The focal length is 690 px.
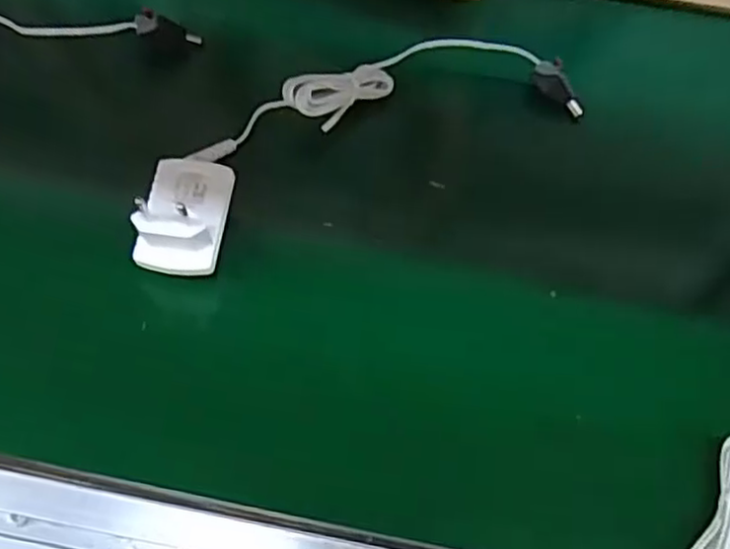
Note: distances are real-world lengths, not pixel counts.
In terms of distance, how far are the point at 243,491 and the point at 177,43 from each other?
0.292 m

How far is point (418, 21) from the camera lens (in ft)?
1.706

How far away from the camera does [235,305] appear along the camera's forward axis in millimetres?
466

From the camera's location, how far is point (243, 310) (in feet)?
1.540

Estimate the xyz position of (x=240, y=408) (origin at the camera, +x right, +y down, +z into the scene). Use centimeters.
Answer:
(-8.5, 9.1, 46.8)

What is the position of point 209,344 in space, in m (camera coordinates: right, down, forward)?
(-0.103, 0.046, 0.454)

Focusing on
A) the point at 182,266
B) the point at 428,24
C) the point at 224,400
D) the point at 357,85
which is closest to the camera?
the point at 182,266

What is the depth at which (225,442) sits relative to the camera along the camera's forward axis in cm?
45.9

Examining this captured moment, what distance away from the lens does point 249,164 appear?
46.7 cm

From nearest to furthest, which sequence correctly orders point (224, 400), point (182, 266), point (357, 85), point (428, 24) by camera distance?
point (182, 266) < point (357, 85) < point (224, 400) < point (428, 24)

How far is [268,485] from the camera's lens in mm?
469

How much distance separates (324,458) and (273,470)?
0.038 meters

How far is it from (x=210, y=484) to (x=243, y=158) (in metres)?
0.216

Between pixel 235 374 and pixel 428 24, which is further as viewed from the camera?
pixel 428 24

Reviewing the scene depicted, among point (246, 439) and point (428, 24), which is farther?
point (428, 24)

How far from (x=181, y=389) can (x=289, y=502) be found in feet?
0.364

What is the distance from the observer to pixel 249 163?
0.467 meters

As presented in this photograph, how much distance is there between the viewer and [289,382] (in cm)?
48.9

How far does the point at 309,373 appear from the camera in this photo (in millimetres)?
497

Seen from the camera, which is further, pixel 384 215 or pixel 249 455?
pixel 384 215

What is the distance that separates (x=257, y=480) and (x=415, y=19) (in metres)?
0.354

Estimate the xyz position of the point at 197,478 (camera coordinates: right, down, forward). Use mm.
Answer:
(-108, 131, 443)

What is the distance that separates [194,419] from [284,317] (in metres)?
0.093
